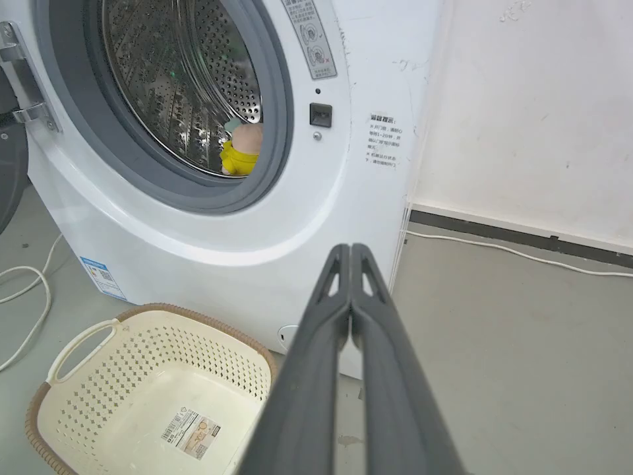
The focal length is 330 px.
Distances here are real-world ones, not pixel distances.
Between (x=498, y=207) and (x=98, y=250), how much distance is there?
920 millimetres

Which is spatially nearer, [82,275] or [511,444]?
[511,444]

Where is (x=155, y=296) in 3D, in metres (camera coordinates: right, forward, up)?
(-0.312, 0.647, -0.114)

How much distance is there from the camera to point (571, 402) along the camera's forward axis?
54.8 centimetres

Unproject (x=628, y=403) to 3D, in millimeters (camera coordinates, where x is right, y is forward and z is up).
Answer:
(583, 538, -313)

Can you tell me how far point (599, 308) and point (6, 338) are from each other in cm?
131.4

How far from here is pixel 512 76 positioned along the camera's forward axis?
2.124 feet

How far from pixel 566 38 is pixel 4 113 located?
3.077 ft

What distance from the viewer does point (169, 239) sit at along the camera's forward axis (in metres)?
0.538

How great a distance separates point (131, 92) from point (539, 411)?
877 millimetres

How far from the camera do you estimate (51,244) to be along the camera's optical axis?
0.917m

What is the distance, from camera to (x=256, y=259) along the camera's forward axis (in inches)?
18.45

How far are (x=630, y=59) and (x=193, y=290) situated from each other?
36.93 inches

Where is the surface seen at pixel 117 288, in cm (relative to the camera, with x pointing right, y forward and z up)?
(-41.1, 69.2, -10.5)

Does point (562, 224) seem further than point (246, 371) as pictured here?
Yes

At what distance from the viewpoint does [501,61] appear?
0.640 m

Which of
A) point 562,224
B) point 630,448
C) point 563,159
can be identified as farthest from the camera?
point 562,224

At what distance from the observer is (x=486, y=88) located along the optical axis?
2.234 ft

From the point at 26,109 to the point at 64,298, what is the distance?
0.491 metres

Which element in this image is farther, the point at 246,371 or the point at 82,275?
the point at 82,275

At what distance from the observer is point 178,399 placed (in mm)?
582

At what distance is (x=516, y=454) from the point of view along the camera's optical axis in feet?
1.628

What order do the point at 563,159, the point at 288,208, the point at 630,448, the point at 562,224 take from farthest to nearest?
the point at 562,224 → the point at 563,159 → the point at 630,448 → the point at 288,208
